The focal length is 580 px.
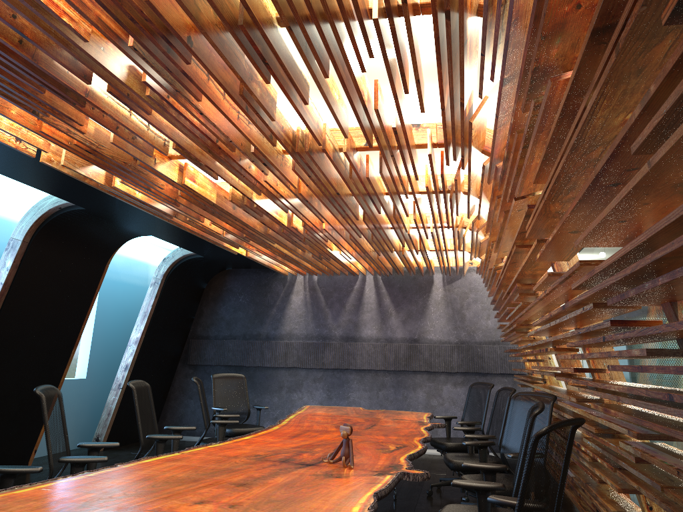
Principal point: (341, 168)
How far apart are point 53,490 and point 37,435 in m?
5.77

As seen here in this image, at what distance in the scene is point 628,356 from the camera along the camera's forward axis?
2260 millimetres

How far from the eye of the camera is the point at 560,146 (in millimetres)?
2543

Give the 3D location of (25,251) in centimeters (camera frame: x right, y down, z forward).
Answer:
(-365, 96, 675)

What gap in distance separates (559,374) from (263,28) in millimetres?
3537

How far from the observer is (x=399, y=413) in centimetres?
748

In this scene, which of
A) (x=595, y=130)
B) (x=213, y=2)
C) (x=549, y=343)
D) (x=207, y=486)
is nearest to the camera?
(x=595, y=130)

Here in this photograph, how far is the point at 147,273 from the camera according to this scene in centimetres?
1157

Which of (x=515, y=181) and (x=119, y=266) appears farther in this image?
(x=119, y=266)

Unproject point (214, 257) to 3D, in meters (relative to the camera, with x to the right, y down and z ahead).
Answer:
(-2.15, 1.51, 9.88)

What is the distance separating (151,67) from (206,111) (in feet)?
2.17

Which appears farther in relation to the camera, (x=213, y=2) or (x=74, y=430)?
(x=74, y=430)

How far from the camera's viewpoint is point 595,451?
3938 mm

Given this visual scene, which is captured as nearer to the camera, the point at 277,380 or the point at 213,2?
the point at 213,2

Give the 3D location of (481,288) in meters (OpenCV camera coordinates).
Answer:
(2.47, 2.11, 10.29)

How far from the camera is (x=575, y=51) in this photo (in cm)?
241

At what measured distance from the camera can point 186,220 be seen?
6.77 metres

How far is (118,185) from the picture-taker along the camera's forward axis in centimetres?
544

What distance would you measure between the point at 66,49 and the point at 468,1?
200 centimetres

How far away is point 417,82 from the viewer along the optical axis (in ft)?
10.6

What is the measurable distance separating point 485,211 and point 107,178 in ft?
11.8

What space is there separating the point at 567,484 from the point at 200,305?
729 cm

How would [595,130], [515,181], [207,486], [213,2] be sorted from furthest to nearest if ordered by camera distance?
[515,181], [207,486], [213,2], [595,130]
